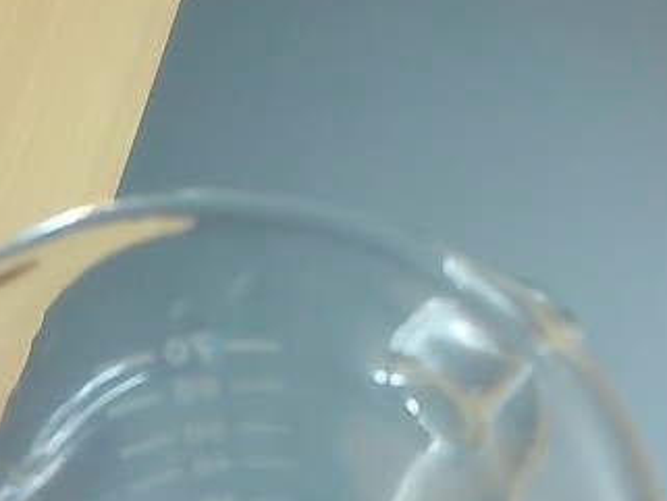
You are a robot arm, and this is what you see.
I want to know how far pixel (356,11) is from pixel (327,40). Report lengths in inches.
Around 3.9 in.
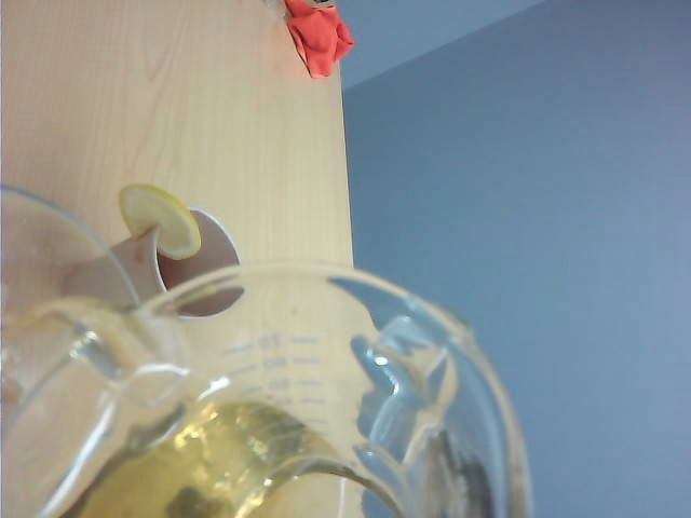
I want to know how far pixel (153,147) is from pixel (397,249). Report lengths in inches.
Around 61.3 in.
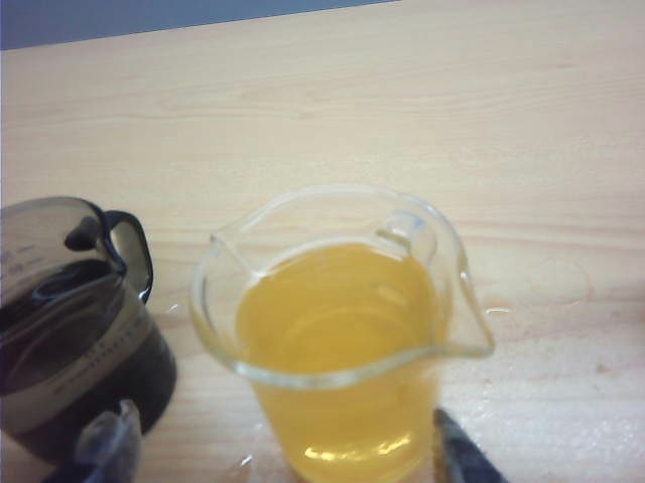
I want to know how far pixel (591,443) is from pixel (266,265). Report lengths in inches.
Around 5.0 in.
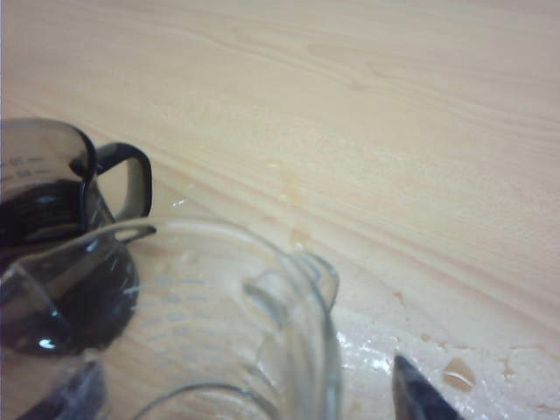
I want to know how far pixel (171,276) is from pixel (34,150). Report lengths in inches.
Around 2.5 in.
